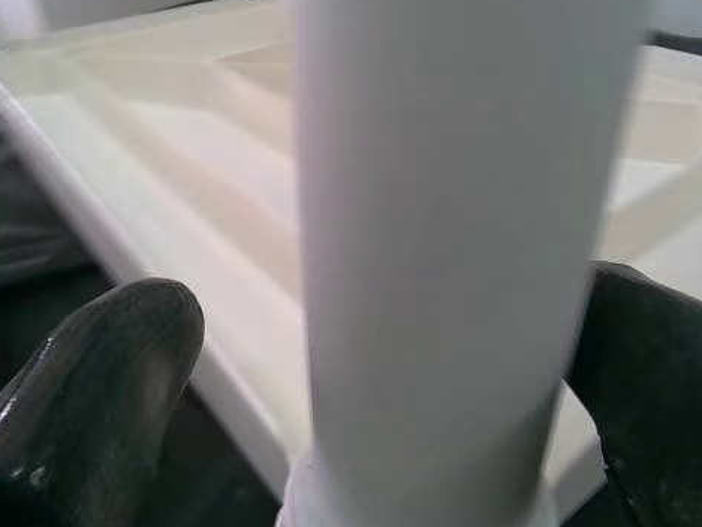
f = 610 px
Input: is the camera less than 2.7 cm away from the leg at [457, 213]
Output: No
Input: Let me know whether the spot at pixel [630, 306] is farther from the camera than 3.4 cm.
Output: Yes
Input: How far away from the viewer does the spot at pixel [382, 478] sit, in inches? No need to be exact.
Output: About 3 in
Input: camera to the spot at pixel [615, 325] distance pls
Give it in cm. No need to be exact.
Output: About 8 cm
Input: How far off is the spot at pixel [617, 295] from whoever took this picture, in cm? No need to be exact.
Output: About 8 cm
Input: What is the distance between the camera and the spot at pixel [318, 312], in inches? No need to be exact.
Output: About 3 in
